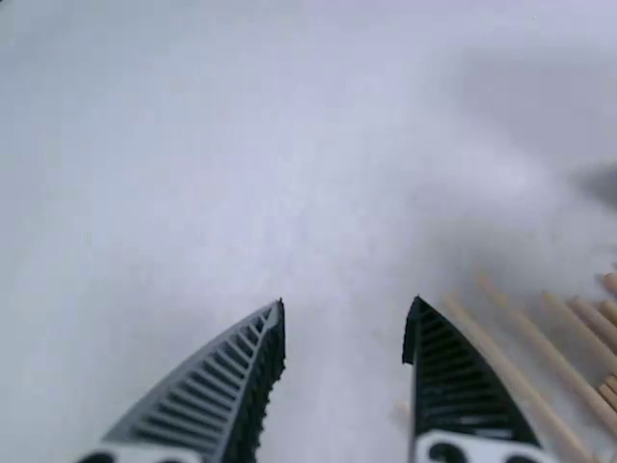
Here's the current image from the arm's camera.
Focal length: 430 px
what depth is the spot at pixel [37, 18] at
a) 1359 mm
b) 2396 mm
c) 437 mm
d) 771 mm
c) 437 mm
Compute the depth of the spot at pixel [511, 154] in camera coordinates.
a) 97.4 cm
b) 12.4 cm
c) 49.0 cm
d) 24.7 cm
d) 24.7 cm
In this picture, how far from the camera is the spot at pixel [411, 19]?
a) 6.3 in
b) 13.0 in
b) 13.0 in
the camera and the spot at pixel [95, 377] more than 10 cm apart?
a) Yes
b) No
a) Yes
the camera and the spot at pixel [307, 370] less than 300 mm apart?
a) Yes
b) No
a) Yes
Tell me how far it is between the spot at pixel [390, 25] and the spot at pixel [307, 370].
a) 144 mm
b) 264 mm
b) 264 mm
